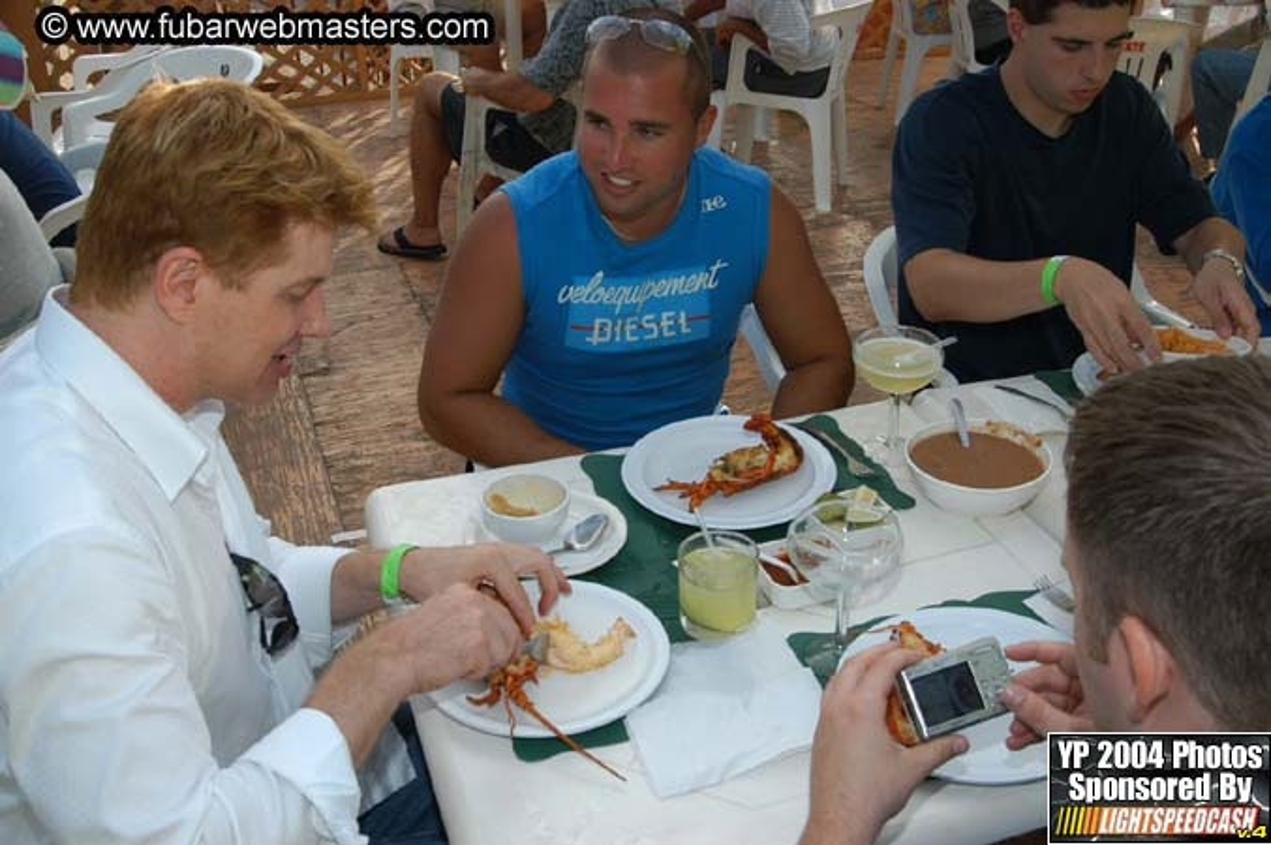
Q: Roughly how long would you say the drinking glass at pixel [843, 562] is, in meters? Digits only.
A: 0.19
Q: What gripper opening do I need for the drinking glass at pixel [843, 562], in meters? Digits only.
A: 0.12
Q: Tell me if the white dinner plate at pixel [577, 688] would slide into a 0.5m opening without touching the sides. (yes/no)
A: Yes.
